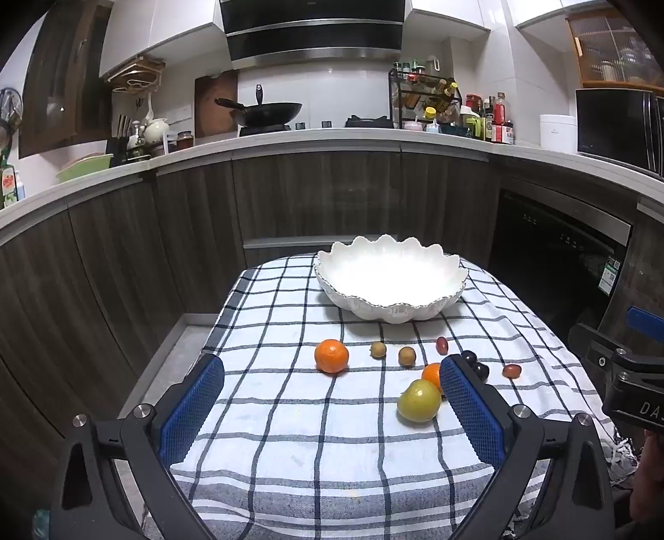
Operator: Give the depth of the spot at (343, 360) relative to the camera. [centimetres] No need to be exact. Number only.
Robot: 31
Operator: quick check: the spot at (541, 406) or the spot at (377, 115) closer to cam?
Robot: spot at (541, 406)
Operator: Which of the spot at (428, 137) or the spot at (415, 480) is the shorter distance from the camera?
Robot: spot at (415, 480)
